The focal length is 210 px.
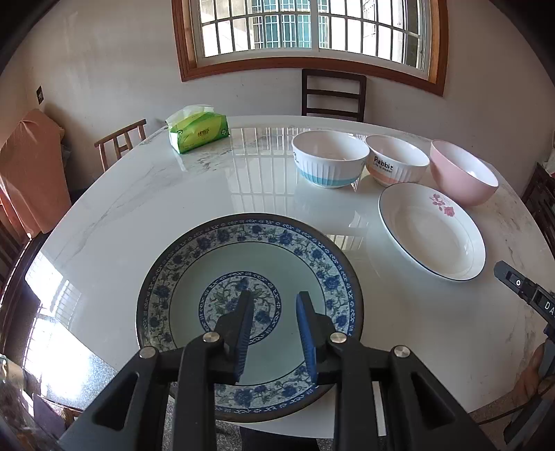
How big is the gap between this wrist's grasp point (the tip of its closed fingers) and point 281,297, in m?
0.055

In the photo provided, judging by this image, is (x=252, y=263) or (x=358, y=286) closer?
(x=358, y=286)

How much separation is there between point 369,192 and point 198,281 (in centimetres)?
26.8

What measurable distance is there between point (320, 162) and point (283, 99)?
0.979 meters

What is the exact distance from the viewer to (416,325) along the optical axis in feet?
0.521

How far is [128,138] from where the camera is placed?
3.421ft

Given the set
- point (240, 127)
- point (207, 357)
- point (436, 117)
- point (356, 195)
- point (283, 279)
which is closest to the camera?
point (207, 357)

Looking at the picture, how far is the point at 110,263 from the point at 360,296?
0.302 m

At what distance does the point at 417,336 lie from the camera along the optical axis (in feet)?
0.499

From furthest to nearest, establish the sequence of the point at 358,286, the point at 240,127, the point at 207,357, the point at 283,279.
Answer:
the point at 240,127
the point at 283,279
the point at 358,286
the point at 207,357

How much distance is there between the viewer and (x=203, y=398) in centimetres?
4.7

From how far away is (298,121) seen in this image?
0.527 metres

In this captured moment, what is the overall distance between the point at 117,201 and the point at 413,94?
1381 millimetres

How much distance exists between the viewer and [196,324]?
0.545ft

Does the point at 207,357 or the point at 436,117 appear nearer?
the point at 207,357

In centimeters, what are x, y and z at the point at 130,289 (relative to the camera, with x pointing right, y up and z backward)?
(-16.5, -5.7, -20.2)

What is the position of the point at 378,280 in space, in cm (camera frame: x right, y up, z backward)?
(10.7, -4.1, -19.8)

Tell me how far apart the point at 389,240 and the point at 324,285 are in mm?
114

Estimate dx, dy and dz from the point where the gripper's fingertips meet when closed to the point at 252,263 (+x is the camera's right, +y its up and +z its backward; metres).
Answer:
(-0.021, 0.012, -0.077)

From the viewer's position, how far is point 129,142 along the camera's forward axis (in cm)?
106.1

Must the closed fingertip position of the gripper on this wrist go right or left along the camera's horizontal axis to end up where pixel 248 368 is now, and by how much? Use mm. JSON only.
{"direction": "left", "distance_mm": 19}

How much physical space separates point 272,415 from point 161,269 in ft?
0.535

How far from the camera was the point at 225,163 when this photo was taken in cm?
37.3

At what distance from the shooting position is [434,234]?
23.3 centimetres

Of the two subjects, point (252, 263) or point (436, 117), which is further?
point (436, 117)

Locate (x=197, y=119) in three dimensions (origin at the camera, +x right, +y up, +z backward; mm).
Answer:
(-176, 278, -412)

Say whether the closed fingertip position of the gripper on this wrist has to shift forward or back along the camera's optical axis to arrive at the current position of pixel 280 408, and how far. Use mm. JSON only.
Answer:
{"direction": "back", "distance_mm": 23}
